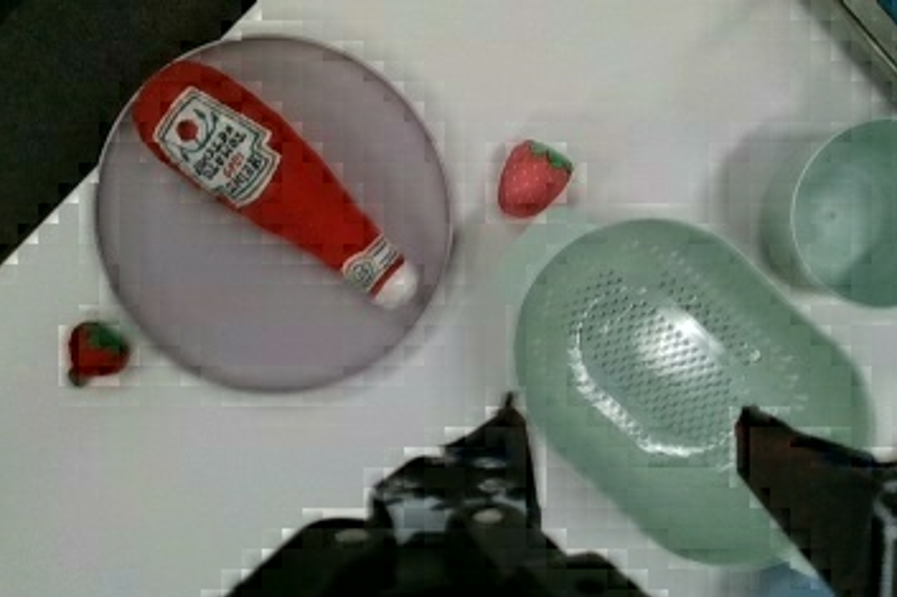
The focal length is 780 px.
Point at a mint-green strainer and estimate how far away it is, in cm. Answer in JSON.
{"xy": [664, 339], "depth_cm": 55.5}
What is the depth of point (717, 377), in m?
0.553
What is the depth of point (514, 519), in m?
0.110
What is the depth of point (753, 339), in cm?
53.7
